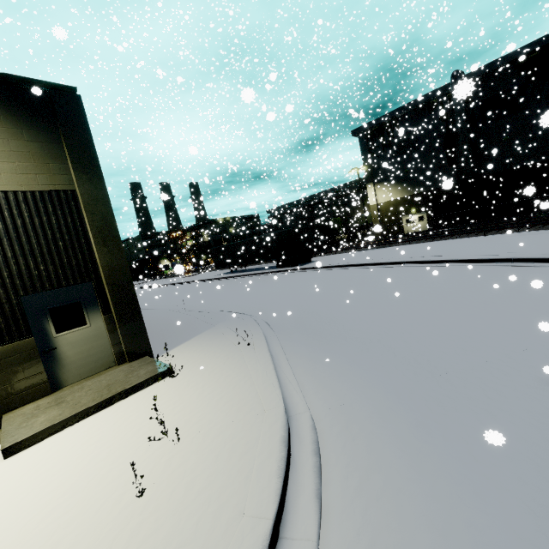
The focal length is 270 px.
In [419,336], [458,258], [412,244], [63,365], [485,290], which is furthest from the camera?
[412,244]

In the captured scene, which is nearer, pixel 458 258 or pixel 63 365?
pixel 63 365

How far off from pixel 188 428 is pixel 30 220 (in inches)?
252

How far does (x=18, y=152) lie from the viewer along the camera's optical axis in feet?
21.9

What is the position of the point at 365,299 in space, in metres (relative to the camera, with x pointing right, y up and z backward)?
(3.58, -0.99, -10.76)

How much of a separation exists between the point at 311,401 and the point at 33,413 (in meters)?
6.04

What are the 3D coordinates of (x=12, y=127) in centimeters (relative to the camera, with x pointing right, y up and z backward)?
(-632, 355, -662)

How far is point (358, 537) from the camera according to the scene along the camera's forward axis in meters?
2.68

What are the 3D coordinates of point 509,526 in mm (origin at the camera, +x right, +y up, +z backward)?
(2132, -2288, -2494)

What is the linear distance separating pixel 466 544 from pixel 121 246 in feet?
29.0

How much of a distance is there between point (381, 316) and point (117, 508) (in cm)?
760

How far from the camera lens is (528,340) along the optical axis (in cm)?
543

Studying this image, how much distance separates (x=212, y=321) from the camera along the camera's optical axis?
11492 millimetres

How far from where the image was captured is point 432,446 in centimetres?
350

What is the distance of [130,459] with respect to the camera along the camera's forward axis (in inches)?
161

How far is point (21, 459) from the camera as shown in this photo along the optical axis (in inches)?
185

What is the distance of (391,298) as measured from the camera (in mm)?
10250

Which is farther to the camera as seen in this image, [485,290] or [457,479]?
[485,290]

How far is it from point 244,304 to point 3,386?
9974mm

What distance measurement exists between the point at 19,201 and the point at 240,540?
27.2 feet

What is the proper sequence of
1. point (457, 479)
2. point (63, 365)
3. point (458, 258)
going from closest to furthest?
point (457, 479), point (63, 365), point (458, 258)

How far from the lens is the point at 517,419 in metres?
3.62
